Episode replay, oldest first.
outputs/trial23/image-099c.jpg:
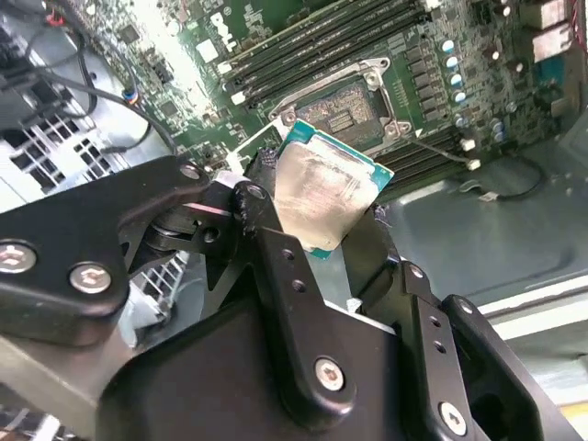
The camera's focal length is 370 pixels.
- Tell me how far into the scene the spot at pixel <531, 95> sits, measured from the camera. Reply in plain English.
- 11.2 inches from the camera.
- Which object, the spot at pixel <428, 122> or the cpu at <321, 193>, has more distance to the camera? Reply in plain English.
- That would be the spot at pixel <428, 122>.
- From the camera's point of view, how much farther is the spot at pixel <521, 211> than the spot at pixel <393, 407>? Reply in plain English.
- The spot at pixel <521, 211> is 7.6 inches farther back.
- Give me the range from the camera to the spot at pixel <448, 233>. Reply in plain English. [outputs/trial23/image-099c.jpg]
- Its depth is about 11.2 inches.
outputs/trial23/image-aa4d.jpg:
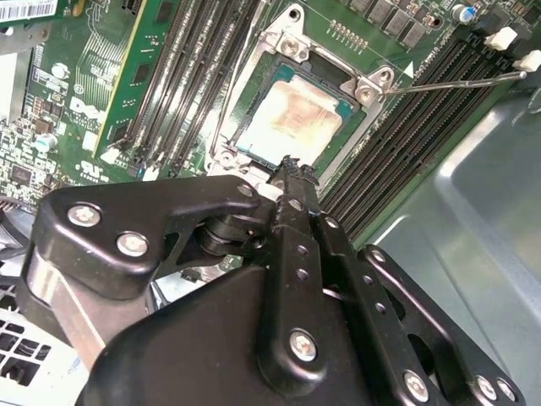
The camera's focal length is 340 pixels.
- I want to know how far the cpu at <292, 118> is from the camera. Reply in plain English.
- 7.1 inches, roughly.
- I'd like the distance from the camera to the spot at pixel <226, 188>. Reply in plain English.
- Maybe 4.3 inches.
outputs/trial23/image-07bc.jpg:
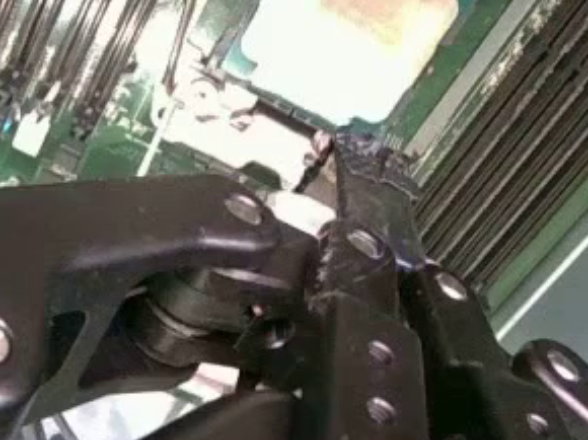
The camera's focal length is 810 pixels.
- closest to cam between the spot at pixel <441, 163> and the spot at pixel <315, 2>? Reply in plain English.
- The spot at pixel <315, 2> sits closer.
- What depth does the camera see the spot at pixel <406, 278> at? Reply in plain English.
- 5.2 inches from the camera.
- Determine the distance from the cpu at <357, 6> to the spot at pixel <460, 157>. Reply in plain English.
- Looks like 2.1 inches.
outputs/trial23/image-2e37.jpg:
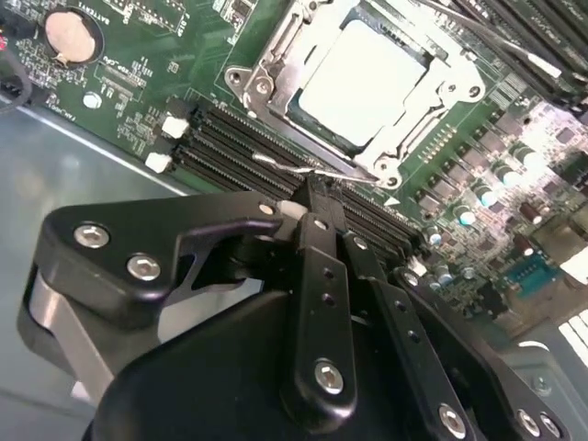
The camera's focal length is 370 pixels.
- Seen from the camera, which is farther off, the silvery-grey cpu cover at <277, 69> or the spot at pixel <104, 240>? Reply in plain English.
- The silvery-grey cpu cover at <277, 69> lies farther out.
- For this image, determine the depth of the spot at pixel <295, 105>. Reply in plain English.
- Estimated at 6.6 inches.
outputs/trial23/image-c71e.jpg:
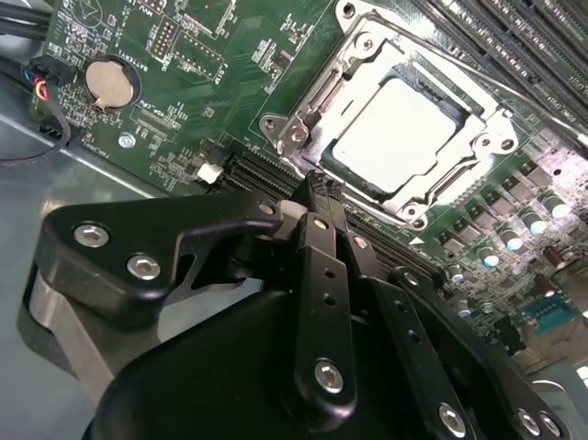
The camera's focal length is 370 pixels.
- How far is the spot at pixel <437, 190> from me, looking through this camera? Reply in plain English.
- That's 7.0 inches.
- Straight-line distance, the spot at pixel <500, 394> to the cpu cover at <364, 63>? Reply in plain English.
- Roughly 4.7 inches in a straight line.
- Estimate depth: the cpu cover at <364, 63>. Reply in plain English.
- Maybe 5.6 inches.
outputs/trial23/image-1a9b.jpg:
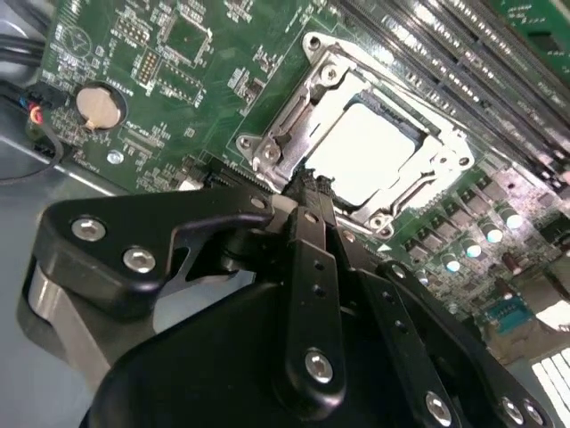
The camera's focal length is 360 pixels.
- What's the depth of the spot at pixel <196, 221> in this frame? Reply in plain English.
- Estimated at 3.5 inches.
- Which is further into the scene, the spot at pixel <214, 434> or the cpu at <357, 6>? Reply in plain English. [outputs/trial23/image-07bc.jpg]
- The cpu at <357, 6> is more distant.
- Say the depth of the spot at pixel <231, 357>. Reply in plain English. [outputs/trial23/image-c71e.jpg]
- 2.6 inches or so.
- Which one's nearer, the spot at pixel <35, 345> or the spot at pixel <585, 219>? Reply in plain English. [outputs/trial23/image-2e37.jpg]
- The nearer one is the spot at pixel <35, 345>.
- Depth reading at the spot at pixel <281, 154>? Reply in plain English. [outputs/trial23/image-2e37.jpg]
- 7.2 inches.
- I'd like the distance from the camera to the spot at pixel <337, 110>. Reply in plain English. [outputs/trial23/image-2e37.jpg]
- Its depth is about 6.5 inches.
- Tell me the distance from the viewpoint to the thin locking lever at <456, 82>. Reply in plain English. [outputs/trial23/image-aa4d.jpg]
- 6.7 inches from the camera.
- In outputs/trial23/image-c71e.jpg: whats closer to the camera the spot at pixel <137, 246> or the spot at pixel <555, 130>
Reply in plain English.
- The spot at pixel <137, 246> is closer to the camera.
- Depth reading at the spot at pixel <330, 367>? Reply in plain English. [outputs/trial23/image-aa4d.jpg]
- The spot at pixel <330, 367> sits about 2.7 inches away.
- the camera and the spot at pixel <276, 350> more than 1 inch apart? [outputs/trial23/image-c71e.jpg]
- Yep
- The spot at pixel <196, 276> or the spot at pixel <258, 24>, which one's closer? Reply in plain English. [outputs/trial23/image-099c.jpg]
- The spot at pixel <258, 24>, I think.
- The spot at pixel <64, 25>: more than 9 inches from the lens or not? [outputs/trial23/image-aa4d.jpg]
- Nope
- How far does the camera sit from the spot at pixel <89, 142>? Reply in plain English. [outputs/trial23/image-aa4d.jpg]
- Looks like 7.8 inches.
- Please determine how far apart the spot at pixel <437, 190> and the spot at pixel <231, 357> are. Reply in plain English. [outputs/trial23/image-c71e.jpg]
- ~5.7 inches
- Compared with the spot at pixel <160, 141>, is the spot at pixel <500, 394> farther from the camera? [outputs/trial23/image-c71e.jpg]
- Nope
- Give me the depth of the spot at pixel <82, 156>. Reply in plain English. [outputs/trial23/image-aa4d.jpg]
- I'd estimate 7.9 inches.
